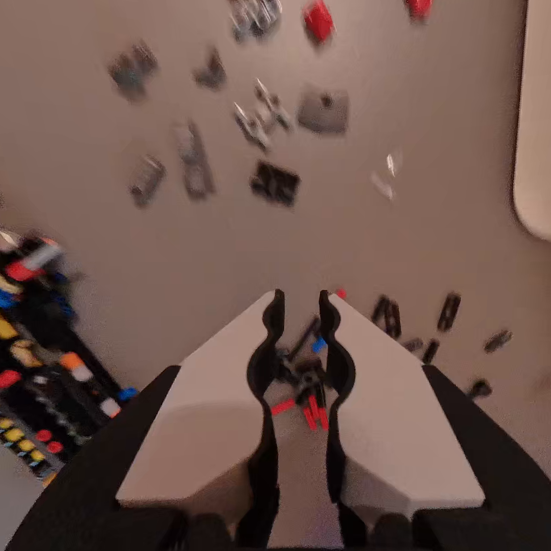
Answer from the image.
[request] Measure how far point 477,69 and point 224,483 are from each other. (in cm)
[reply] Roughly 23.6cm.
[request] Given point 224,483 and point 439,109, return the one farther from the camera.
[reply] Point 439,109.
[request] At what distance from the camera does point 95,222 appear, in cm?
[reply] Roughly 21.1cm.
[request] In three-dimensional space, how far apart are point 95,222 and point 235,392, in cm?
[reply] Roughly 16.4cm.
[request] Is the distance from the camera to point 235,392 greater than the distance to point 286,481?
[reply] No.
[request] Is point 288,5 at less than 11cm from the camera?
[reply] No.
